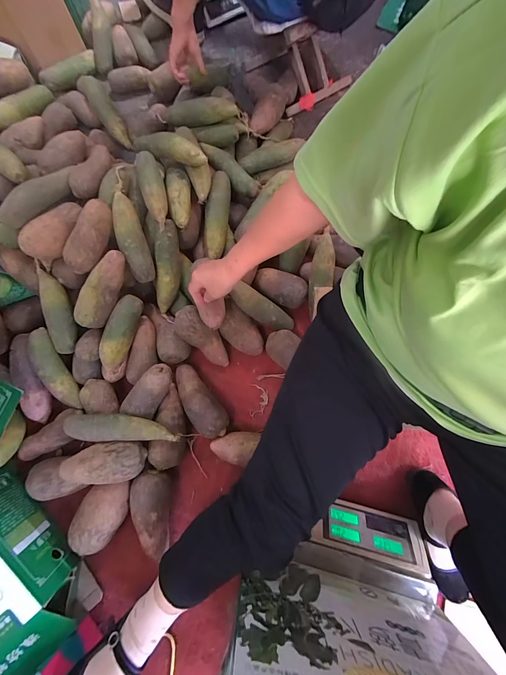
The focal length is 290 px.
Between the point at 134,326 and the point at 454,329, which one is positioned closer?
the point at 454,329

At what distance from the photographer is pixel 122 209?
0.60 metres

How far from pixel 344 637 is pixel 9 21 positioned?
4.821 feet

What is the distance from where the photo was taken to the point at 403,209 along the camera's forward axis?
18.2 cm

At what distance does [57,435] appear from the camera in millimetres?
633

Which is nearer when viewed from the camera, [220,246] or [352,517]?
[352,517]

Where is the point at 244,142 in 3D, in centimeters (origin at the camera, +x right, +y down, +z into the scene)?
(-2.3, -54.7, 80.4)

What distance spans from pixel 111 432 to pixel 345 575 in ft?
1.67

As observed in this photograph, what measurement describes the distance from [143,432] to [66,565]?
293 mm

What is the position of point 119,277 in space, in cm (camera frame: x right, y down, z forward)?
(-27.9, -12.4, 59.9)

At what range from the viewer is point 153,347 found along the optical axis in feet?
2.23

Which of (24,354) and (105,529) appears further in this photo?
(24,354)

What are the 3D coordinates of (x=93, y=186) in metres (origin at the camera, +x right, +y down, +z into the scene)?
(-0.348, -0.330, 0.626)

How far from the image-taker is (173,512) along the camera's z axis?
0.65 meters

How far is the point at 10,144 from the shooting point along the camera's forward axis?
760 millimetres

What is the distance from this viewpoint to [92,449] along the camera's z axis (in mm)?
577

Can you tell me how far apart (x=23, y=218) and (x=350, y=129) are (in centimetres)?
65.5

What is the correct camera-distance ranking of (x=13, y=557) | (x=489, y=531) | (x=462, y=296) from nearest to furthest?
1. (x=462, y=296)
2. (x=489, y=531)
3. (x=13, y=557)

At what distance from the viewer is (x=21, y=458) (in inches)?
25.15

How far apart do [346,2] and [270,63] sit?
0.38 m

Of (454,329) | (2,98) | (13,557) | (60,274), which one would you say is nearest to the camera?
(454,329)

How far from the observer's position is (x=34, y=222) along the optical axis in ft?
1.93

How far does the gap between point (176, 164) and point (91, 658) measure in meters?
0.98
